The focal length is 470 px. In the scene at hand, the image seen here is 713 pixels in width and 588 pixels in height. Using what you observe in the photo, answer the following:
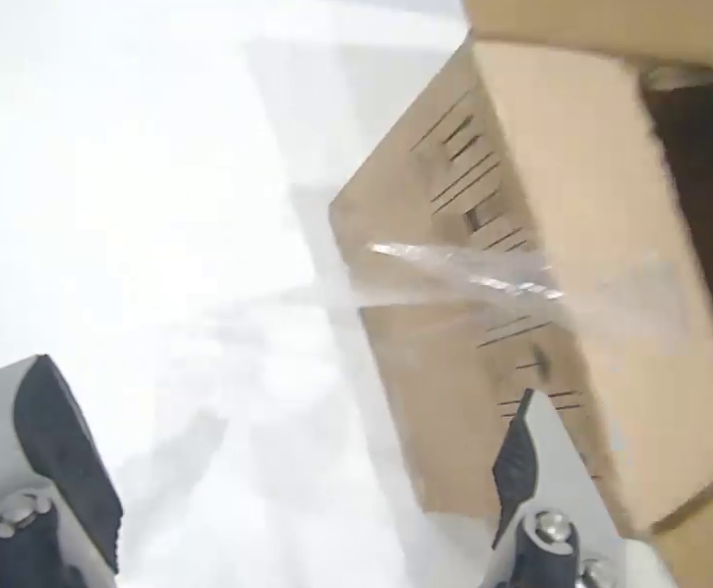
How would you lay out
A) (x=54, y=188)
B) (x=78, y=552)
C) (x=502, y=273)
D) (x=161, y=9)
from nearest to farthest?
(x=78, y=552), (x=502, y=273), (x=54, y=188), (x=161, y=9)

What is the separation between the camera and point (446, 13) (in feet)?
5.025

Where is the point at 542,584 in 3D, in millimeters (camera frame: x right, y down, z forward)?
(31, 48, 75)

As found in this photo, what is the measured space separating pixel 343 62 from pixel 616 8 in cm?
20.5

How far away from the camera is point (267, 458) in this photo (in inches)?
11.21

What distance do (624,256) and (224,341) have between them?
8.73 inches

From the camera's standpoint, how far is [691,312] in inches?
10.04

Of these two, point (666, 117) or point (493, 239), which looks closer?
point (493, 239)

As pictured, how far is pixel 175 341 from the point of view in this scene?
28.2 centimetres

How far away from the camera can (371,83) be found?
431 mm

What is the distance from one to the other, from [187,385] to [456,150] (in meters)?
0.198

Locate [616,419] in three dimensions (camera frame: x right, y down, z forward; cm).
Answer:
(10.8, 5.3, 20.3)

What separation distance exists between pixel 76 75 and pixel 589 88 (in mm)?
308

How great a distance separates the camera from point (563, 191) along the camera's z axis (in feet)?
0.757

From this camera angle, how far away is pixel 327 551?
282 millimetres

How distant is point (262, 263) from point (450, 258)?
13.2 centimetres

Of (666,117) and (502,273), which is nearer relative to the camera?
(502,273)

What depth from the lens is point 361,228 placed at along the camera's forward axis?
0.331 meters

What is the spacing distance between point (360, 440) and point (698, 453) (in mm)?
184

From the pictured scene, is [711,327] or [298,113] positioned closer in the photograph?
[711,327]

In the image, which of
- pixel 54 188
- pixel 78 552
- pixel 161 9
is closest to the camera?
pixel 78 552

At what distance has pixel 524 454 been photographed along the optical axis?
0.106 m

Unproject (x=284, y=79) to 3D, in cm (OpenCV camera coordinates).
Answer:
(-5.7, -16.7, 38.9)
